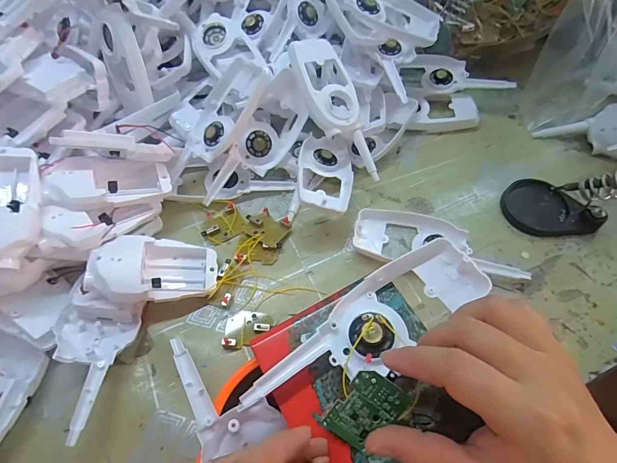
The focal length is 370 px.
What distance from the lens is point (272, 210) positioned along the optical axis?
0.410 metres

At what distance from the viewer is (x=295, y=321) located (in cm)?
25.1

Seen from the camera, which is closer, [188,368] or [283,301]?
[188,368]

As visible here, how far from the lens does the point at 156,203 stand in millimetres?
378

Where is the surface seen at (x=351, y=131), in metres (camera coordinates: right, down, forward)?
(0.046, -0.107, 0.400)

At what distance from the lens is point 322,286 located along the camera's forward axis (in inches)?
14.30

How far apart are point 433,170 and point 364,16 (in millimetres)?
187

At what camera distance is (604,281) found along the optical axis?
35.3cm

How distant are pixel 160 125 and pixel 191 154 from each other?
0.058 meters

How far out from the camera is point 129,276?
1.066 feet

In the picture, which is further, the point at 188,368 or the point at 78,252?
the point at 78,252

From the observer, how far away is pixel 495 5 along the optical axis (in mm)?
425

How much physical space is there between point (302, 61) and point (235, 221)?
0.591 ft

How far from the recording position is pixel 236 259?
1.217 ft

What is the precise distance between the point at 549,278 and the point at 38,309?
1.550ft

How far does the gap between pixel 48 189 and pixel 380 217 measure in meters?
0.311

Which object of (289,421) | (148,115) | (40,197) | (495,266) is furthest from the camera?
(148,115)

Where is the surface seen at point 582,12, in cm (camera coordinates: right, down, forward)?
(27.3, -21.8, 36.9)

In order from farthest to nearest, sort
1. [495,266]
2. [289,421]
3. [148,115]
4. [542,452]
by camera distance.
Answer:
[148,115] > [495,266] > [289,421] > [542,452]

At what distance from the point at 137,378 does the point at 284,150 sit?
0.268 metres

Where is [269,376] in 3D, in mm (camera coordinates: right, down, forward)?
(-24, 88, 225)

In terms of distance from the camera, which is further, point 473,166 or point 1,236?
point 473,166

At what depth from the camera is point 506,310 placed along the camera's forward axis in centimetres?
18.9
